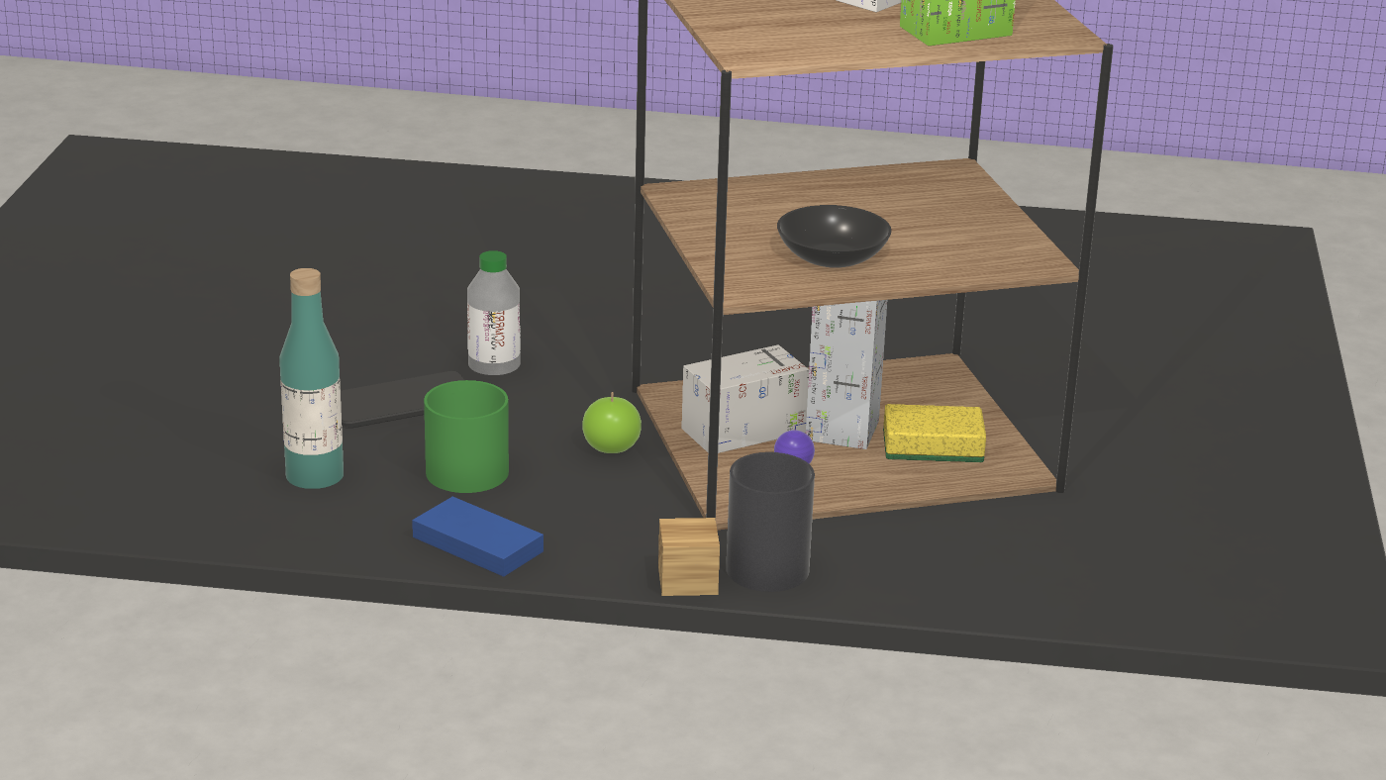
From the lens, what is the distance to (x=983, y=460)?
8.827 feet

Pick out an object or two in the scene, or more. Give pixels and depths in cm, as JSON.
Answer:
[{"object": "bottle", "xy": [493, 318], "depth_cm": 282.4}, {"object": "ball", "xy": [796, 444], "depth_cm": 263.9}]

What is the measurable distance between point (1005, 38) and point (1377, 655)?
0.687 m

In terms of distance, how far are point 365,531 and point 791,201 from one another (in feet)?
1.873

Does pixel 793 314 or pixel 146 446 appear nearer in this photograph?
pixel 146 446

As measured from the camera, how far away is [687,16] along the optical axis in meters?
2.471

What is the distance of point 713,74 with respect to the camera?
5.915 m

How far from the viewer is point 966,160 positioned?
2.801m

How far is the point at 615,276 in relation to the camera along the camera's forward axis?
10.167 feet

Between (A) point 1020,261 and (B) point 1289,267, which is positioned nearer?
(A) point 1020,261

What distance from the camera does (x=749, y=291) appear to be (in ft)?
8.153

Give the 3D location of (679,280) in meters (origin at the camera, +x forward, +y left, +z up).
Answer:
(3.094, 0.016, 0.134)

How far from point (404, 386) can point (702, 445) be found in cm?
35.4

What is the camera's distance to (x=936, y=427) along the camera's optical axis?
2.691 m

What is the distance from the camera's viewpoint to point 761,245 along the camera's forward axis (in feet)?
8.472

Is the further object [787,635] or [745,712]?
[745,712]

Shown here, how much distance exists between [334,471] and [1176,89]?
139.35 inches

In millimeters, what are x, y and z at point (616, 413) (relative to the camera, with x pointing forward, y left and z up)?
(2671, 81, -25)
